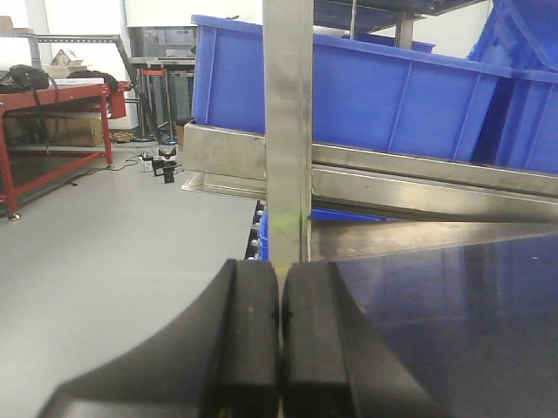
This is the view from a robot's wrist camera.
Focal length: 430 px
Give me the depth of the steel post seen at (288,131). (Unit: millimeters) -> 583
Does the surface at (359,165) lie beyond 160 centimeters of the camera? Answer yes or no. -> No.
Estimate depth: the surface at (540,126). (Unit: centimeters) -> 64.8
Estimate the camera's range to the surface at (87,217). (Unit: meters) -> 2.797
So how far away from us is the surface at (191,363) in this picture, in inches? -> 2.7
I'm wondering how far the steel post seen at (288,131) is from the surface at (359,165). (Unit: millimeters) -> 132
